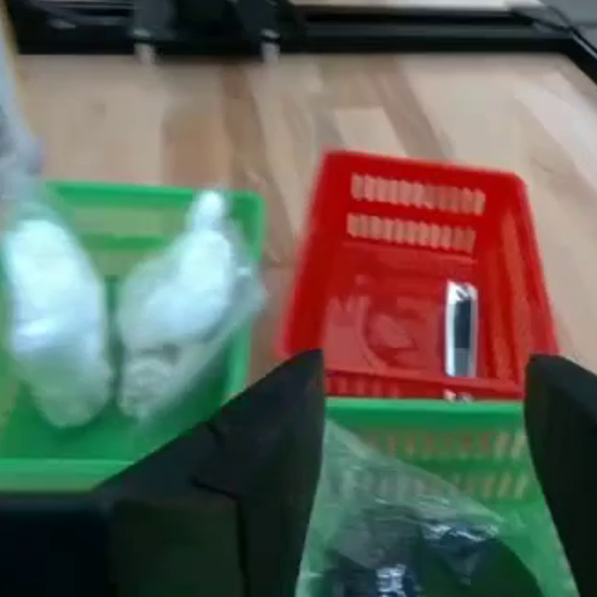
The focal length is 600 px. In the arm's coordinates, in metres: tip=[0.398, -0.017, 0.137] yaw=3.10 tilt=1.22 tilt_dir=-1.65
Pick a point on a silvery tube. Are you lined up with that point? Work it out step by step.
Silvery tube: pixel (458, 326)
Where the gripper would land if it went straight down: (372, 580)
Error right in the image ~ 0.050 m
Error up in the image ~ 0.146 m
Image right, in the arm's axes = (cos(yaw), sin(yaw)) = (cos(3.10), sin(3.10)) = (-0.999, 0.042)
Image up, in the arm's axes = (-sin(yaw), cos(yaw)) = (-0.042, -0.999)
Move = error right * image right + error up * image up = 0.050 * (-0.999, 0.042) + 0.146 * (-0.042, -0.999) = (-0.056, -0.144) m
New position = tip + move = (0.398, -0.017) + (-0.056, -0.144) = (0.342, -0.161) m
Distance to move = sqrt((-0.056)**2 + (-0.144)**2) = 0.155 m
Lined up (within 0.02 m)? 0.155 >= 0.02, so no
